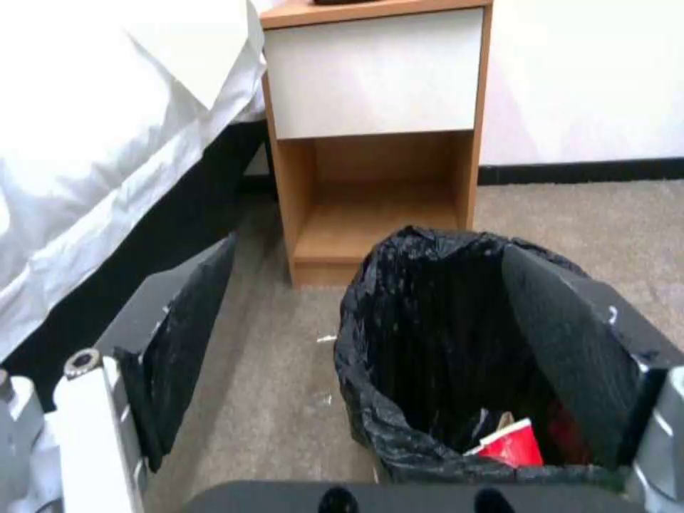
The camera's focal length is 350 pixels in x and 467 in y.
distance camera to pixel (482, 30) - 55 centimeters
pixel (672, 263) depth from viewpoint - 78 centimeters
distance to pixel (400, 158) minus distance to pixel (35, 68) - 71 centimeters
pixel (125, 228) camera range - 37 centimeters
